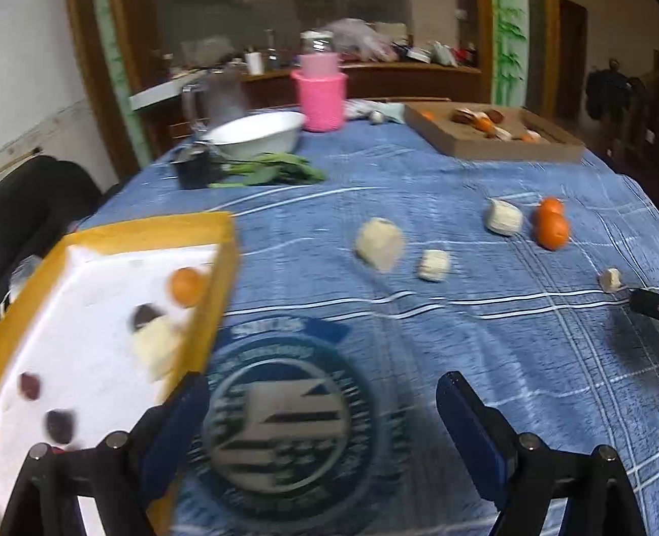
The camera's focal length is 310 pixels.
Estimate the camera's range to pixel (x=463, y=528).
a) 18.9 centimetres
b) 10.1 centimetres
b
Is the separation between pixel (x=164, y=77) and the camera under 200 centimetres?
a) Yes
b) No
a
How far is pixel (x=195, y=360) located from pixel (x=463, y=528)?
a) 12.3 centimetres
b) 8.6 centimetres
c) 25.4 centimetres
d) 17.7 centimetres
d
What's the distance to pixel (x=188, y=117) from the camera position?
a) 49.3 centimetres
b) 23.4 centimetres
a
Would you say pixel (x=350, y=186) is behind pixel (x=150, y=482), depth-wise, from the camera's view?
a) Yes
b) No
a
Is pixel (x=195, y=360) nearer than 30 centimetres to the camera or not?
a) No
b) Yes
b
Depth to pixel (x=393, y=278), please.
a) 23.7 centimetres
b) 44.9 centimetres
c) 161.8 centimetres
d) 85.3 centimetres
a
